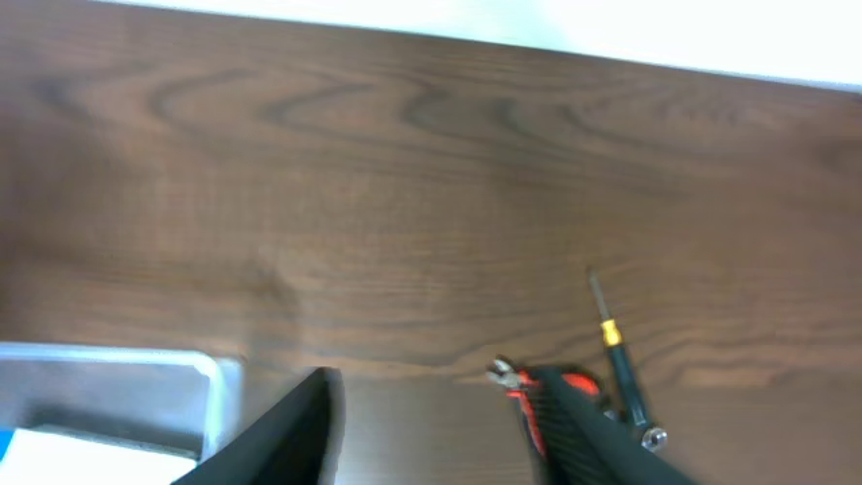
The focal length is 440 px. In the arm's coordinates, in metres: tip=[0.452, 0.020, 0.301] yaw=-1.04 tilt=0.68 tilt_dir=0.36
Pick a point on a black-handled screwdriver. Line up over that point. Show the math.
Black-handled screwdriver: pixel (653, 435)
Where the gripper would land: (382, 360)
Error right in the image ≈ 0.254 m
Error up in the image ≈ -0.068 m
Image right, in the arm's axes = (cos(yaw), sin(yaw)) = (cos(-1.04), sin(-1.04)) = (0.506, -0.862)
Image up, in the arm's axes = (-sin(yaw), cos(yaw)) = (0.862, 0.506)
Move = error right × image right + error up × image up = 0.254 × (0.506, -0.862) + (-0.068) × (0.862, 0.506) = (0.070, -0.253) m
Goal = tip + move = (0.452, 0.020) + (0.070, -0.253) = (0.522, -0.233) m
Distance to move = √(0.070² + (-0.253)²) = 0.263 m
Already lined up (within 0.02 m)? 0.263 ≥ 0.02, so no
